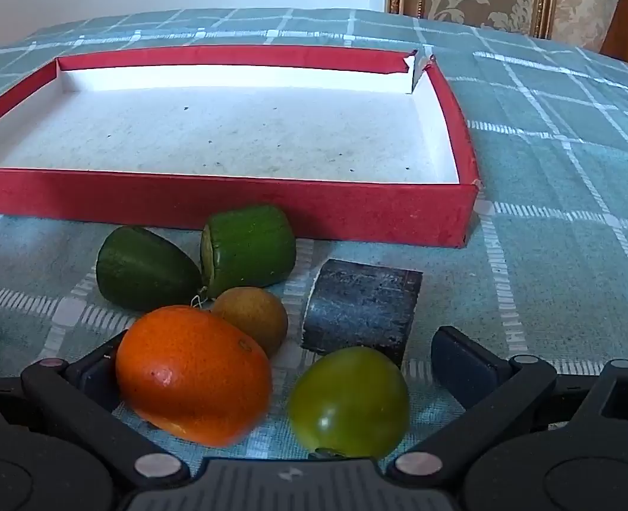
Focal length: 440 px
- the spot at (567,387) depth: 82 mm.
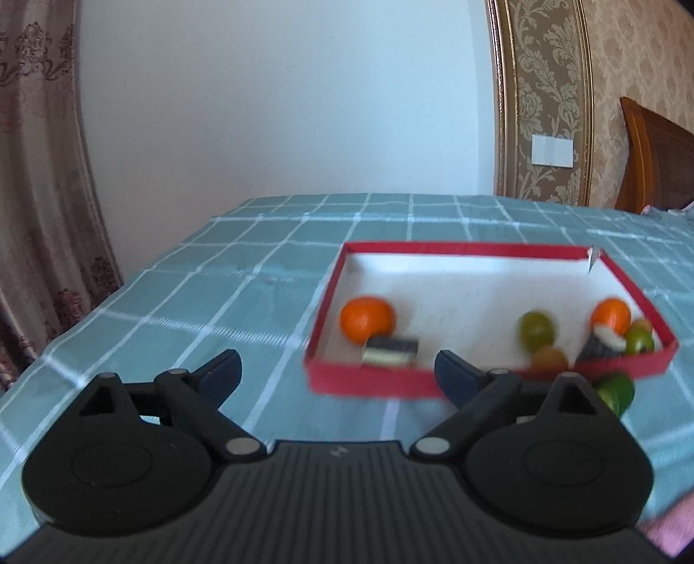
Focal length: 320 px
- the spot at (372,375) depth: 192 mm.
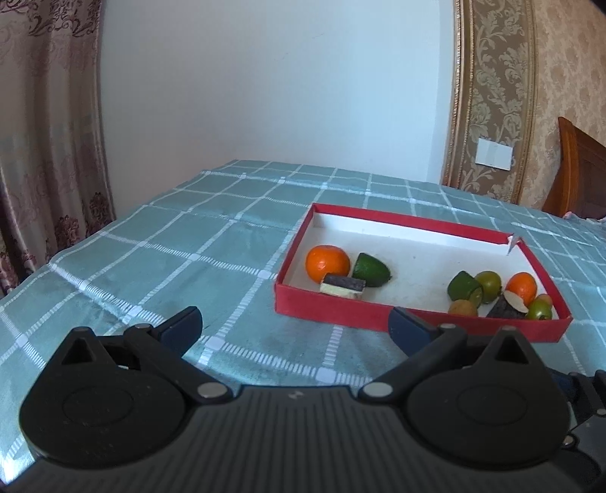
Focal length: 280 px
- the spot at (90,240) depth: 340 mm.
